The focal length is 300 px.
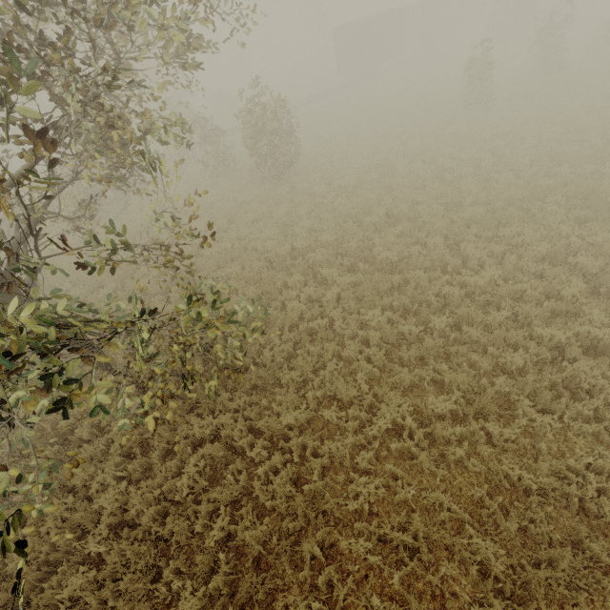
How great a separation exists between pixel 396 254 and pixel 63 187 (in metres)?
8.92

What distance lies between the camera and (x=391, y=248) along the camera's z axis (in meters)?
10.1

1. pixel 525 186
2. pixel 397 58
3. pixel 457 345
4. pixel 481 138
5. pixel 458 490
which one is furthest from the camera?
pixel 397 58

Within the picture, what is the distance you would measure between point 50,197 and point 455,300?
807 centimetres

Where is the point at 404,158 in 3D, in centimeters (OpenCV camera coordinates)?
(513, -754, 1572)

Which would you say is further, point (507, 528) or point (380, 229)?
point (380, 229)

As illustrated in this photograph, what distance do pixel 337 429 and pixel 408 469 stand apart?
4.91ft

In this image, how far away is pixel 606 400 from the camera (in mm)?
5375

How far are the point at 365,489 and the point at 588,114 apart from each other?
20.3 m

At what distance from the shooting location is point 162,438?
271 inches

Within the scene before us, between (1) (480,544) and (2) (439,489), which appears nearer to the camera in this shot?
(1) (480,544)

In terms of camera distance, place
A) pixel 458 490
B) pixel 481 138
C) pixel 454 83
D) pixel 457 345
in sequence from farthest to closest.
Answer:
pixel 454 83, pixel 481 138, pixel 457 345, pixel 458 490

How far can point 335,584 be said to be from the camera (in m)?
4.63

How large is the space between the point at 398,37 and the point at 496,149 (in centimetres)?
2820

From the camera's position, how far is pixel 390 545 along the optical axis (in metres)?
4.83

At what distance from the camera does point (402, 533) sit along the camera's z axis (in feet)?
16.1

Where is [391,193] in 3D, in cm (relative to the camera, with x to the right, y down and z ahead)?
(388, -503, 1370)

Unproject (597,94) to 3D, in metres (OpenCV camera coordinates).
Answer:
(15.53, -11.18, 16.22)

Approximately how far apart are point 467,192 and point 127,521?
13926 millimetres

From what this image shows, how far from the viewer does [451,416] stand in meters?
6.09

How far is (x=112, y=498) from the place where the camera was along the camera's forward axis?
18.9 feet

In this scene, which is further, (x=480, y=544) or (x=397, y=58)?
(x=397, y=58)

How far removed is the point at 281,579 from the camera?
4801 mm
